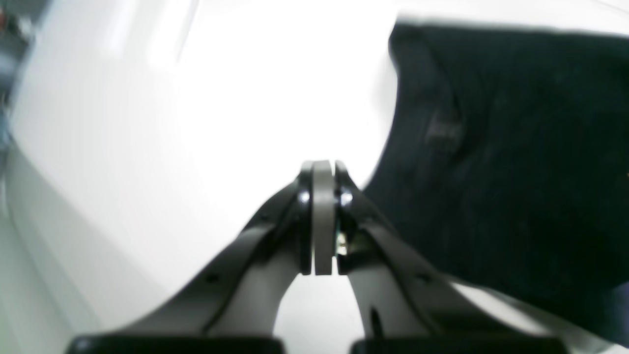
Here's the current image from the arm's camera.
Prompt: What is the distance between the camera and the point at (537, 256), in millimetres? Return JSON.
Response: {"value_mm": 180}

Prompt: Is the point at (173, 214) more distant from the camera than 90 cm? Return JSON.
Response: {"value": false}

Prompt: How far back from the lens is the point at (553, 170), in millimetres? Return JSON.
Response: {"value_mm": 179}

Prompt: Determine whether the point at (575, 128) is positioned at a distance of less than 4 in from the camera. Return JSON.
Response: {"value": false}

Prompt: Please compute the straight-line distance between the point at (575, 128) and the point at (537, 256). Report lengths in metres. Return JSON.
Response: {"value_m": 0.089}

